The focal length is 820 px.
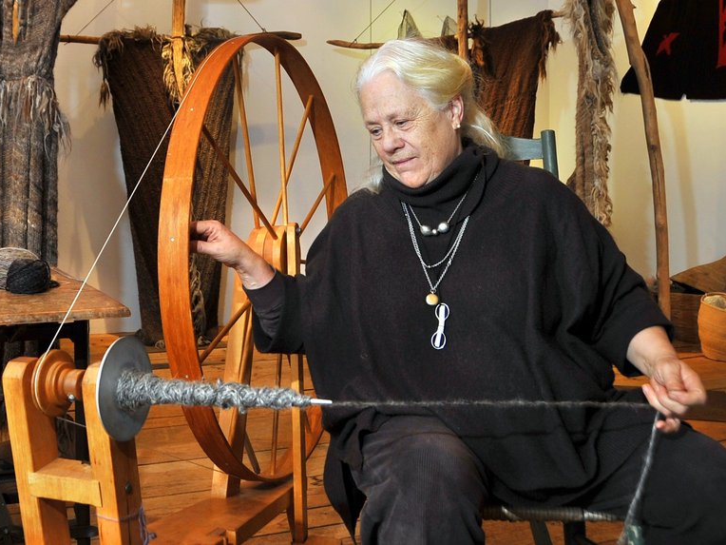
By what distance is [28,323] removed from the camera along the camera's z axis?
1856 mm

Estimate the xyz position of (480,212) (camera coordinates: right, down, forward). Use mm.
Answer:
(224, -114, 1565)

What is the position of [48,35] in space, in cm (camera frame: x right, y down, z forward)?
(-104, -78, 270)

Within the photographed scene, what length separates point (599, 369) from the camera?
1.53 meters

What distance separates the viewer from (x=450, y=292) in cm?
150

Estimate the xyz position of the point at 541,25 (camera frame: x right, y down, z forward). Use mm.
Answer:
(825, -1144, 3794)

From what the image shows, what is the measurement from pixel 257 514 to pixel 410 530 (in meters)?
0.68

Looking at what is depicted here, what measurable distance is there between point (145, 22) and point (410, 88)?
2.69 m

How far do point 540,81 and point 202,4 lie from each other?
1.84 metres

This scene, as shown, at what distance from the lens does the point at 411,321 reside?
1509 millimetres

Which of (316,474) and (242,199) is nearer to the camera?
(316,474)

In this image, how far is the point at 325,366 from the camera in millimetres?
1573

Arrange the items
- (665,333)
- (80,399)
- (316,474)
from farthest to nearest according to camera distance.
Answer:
(316,474)
(665,333)
(80,399)

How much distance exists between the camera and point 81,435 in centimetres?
195

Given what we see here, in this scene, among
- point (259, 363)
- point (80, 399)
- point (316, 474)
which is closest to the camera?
point (80, 399)

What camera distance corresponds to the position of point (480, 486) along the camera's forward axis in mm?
1285

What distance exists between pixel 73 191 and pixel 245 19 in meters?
1.17

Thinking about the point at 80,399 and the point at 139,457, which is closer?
the point at 80,399

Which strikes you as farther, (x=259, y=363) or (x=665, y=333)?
(x=259, y=363)

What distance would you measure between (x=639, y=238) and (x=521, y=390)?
3263 mm

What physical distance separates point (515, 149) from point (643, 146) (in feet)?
8.09

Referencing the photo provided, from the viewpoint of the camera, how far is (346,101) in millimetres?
4254

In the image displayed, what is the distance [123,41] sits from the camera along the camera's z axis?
3.60 m
